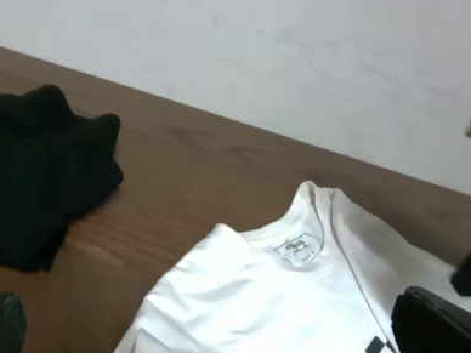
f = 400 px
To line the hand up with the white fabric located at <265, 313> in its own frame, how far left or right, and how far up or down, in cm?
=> Aligning the claw with the white fabric located at <265, 313> in the end effector's frame takes 4.3cm to the right and 16.8cm down.
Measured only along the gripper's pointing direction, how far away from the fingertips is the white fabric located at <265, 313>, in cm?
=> The along-axis distance from the fingertips to the white fabric located at <265, 313> works out to 16.0cm.
